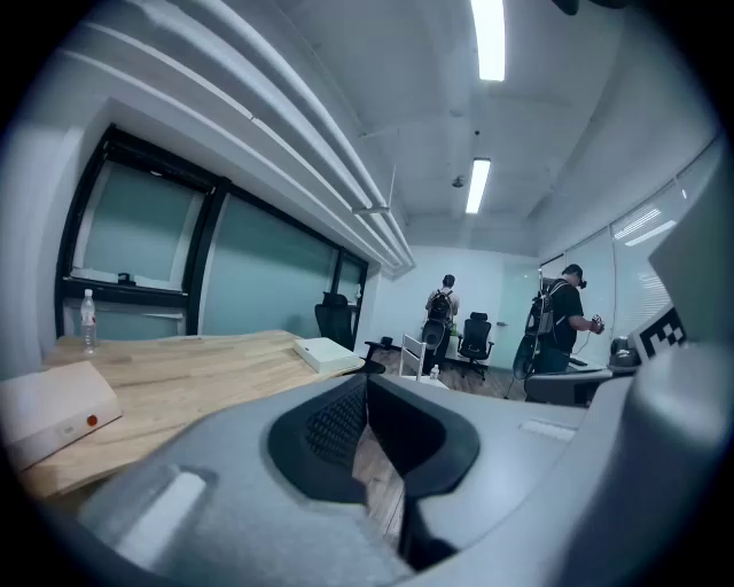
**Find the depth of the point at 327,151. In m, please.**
1.0 m, roughly.

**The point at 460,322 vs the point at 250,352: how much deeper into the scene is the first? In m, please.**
It's 2.6 m farther away.

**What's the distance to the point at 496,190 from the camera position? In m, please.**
It's about 2.5 m away.

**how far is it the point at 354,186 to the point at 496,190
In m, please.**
~2.8 m

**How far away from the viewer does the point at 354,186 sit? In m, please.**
Roughly 1.4 m from the viewpoint.

